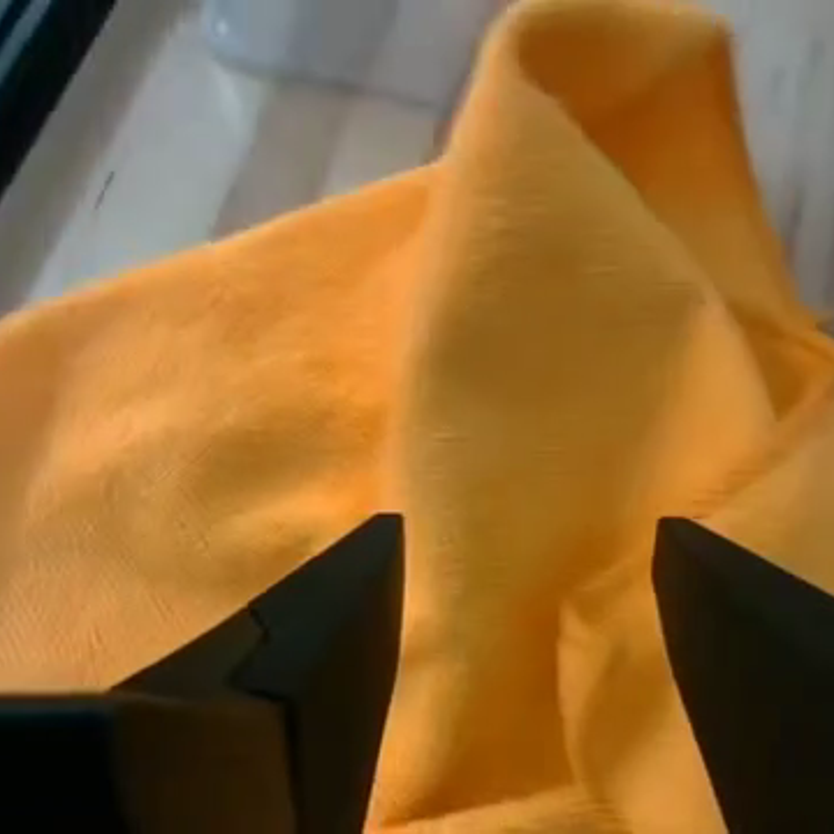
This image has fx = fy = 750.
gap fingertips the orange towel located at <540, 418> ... 50mm.
